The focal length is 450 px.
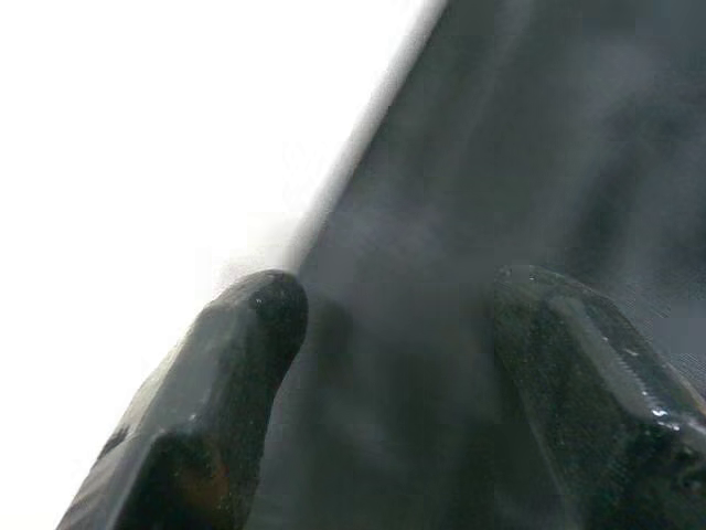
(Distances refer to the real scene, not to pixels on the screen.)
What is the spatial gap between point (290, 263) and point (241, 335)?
51 millimetres

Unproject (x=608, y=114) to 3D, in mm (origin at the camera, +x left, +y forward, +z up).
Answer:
(-69, 121, 41)

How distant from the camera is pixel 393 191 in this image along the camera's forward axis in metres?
0.123

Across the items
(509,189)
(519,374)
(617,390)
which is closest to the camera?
(617,390)

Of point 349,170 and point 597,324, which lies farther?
point 349,170

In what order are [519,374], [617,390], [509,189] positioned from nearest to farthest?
[617,390] < [519,374] < [509,189]

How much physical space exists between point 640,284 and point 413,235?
5.8 centimetres

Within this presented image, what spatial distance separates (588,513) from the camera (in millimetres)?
64

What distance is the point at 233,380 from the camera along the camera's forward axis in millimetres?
63

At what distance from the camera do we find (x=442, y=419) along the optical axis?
0.343 ft

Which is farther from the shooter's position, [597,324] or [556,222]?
[556,222]

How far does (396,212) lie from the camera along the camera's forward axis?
0.122m

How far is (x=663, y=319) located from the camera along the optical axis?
10.8 centimetres

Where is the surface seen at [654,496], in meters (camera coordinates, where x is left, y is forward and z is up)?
(-0.037, 0.056, -0.029)

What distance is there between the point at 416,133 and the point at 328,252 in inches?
1.69

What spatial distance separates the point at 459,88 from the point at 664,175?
5.9cm

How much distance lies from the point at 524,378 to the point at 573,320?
0.82 inches

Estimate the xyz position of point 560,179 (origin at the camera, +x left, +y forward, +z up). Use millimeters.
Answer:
(-54, 119, 23)

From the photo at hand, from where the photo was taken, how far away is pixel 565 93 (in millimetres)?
126

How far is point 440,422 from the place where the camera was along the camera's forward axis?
0.104 metres

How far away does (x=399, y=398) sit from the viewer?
10.9 cm

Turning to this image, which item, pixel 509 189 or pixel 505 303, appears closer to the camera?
pixel 505 303

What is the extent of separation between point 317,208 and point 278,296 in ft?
0.142
